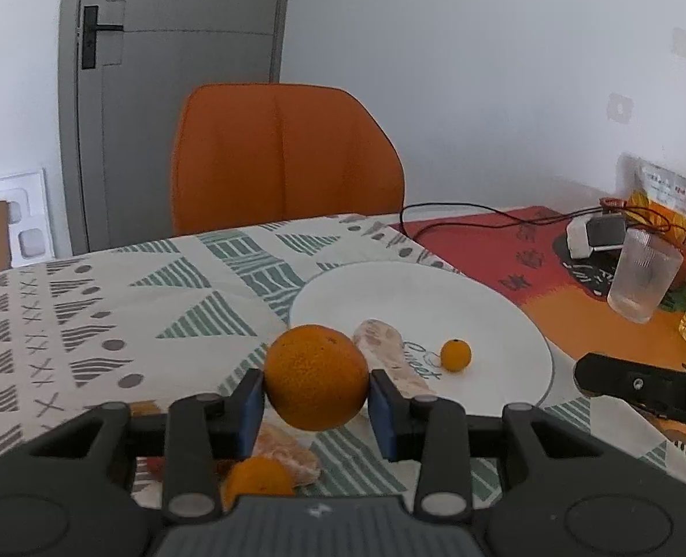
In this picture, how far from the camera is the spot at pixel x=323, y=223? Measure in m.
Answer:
~0.562 m
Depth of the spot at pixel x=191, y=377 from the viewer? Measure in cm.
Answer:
~28.4 cm
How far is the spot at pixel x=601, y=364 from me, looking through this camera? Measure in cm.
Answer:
~17.5 cm
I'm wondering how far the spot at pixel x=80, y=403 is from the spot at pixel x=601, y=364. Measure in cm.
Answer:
~30.5 cm
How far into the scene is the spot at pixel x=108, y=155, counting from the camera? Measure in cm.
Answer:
~137.7 cm
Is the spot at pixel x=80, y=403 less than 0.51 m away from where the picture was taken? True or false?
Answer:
true
